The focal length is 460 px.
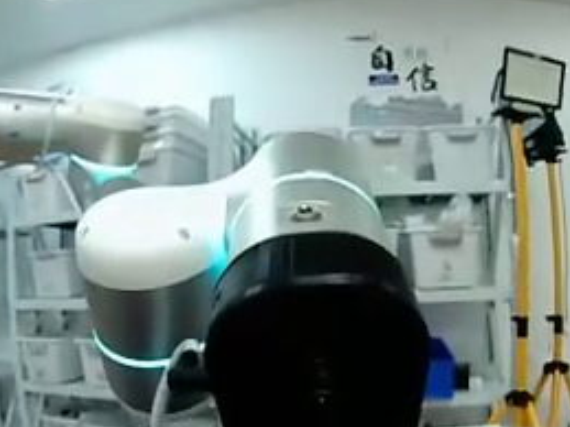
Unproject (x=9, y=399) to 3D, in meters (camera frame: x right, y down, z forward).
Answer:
(-1.695, 1.048, 2.297)

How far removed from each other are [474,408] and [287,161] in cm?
211.6

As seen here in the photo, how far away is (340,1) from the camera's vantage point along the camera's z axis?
251.9 cm

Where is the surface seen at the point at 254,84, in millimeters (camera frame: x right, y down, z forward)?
(-173, -722, 2528)

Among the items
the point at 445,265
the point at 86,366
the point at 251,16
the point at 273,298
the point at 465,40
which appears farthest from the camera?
the point at 251,16

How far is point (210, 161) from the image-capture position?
1932mm

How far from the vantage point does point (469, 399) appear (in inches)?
62.92

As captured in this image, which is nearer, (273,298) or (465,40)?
(273,298)

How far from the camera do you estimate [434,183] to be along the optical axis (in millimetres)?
1747

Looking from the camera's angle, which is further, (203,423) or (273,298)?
(203,423)

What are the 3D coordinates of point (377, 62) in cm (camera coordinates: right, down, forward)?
(49.0, -83.7, 242.4)

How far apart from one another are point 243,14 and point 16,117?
2336 mm

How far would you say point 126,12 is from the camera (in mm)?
2561

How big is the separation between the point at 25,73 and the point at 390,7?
8.161 ft

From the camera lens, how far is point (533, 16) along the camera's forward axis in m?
2.312

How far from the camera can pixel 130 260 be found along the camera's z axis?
0.881 ft

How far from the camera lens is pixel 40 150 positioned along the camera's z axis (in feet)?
1.886

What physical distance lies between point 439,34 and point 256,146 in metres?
1.204

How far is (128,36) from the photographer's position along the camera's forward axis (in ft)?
9.013

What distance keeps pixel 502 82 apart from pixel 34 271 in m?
2.271

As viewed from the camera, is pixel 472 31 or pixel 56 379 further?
pixel 472 31

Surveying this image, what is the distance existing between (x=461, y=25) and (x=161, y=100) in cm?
176.3

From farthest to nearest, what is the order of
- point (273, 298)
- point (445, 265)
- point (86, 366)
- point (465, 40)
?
1. point (465, 40)
2. point (86, 366)
3. point (445, 265)
4. point (273, 298)
